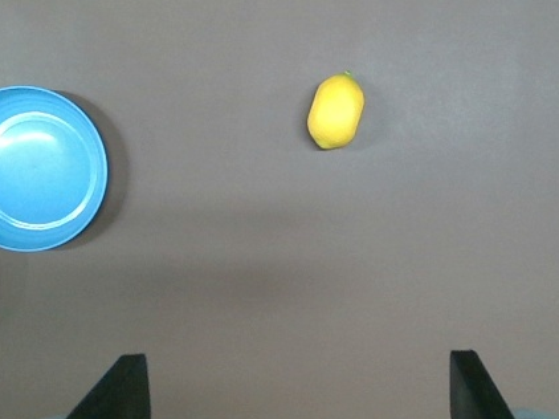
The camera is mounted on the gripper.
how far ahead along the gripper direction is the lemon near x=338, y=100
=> 40.9 centimetres
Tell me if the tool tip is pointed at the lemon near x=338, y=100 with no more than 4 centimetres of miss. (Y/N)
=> N
